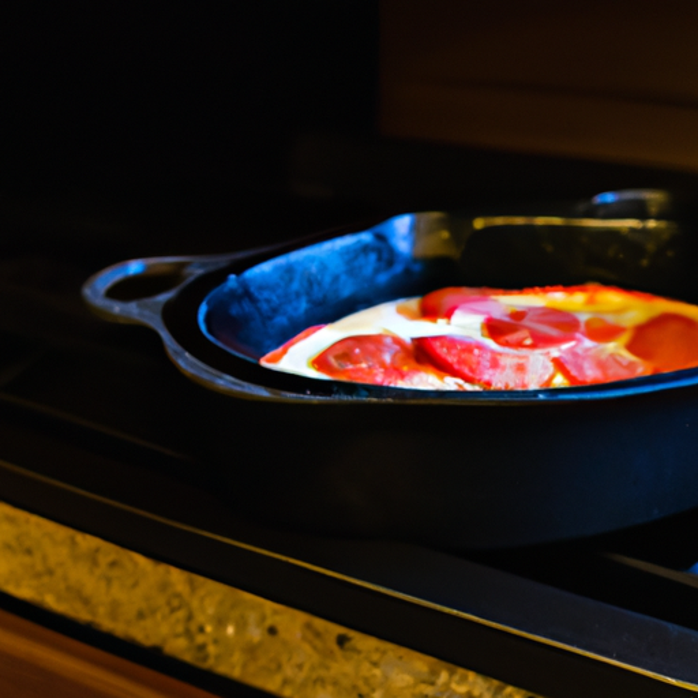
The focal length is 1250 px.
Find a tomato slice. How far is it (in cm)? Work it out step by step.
Position in the image: (487, 363)
Edge pixels: (413, 342), (552, 376)
Apparent span = √((552 − 413)² + (376 − 342)²) = 143 px
Actual span ≈ 5.2 cm
Depth = focal length × actual span / apparent span = 1250 × 5.2 / 143 = 45.5 cm
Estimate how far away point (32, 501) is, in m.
0.460
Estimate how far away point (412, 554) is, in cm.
41.2
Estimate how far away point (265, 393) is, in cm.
39.1
